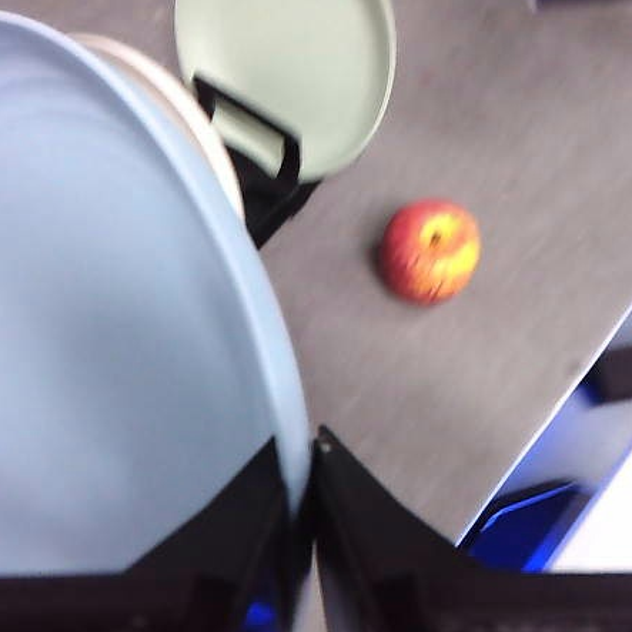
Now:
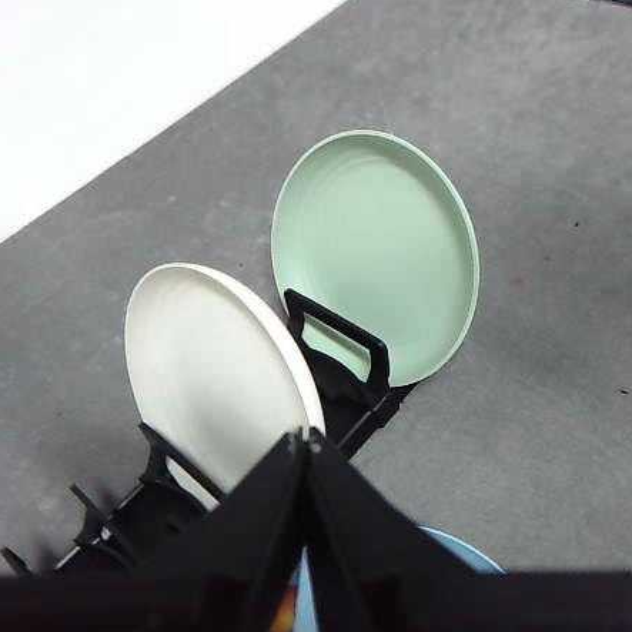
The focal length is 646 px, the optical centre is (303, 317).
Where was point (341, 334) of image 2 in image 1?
[253, 122]
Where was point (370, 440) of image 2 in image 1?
[279, 231]
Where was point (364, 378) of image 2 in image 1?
[274, 174]
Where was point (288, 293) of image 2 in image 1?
[197, 79]
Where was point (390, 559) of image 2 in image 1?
on the gripper
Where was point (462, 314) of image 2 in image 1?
[375, 108]
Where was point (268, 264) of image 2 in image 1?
[171, 43]
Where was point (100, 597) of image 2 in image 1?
on the gripper
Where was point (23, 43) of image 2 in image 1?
out of view
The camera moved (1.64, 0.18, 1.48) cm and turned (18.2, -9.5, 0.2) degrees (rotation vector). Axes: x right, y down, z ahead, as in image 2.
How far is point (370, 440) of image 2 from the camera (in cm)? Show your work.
In image 1: (279, 231)
Lens distortion: small
Corrected for the turn = (279, 231) rotated by (-18.2, 9.5, -0.2) degrees = (388, 439)
Disparity in x = 388 - 370 = 18 px
Pixels from centre = 388 - 303 = 85 px
Depth = (focal length * move right - pixels from centre * move ahead) / disparity = (646 * 1.64 - 85 * 1.48) / 18 = (1059.44 - 125.8) / 18 = 933.64 / 18 = 51.9 cm
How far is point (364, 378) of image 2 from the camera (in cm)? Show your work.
In image 1: (274, 174)
Lens distortion: small
Corrected for the turn = (274, 174) rotated by (-18.2, 9.5, -0.2) degrees = (382, 382)
Disparity in x = 382 - 364 = 18 px
Pixels from centre = 382 - 303 = 79 px
Depth = (focal length * move right - pixels from centre * move ahead) / disparity = (646 * 1.64 - 79 * 1.48) / 18 = (1059.44 - 116.92) / 18 = 942.52 / 18 = 52.4 cm
